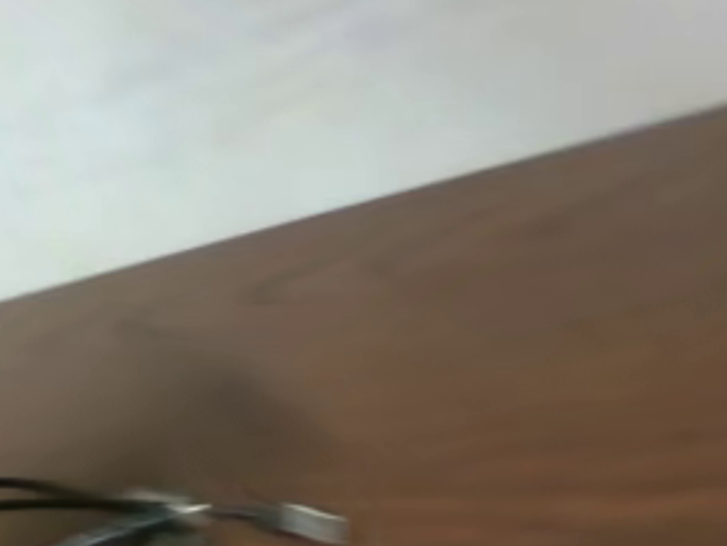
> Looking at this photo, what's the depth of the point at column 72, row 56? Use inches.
26.3 in.
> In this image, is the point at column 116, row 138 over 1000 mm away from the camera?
Nope.
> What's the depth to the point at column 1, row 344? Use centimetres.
71.8 cm.
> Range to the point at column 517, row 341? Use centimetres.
42.8 cm.
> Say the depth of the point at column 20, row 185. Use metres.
0.745 m.
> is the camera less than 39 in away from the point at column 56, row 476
Yep.
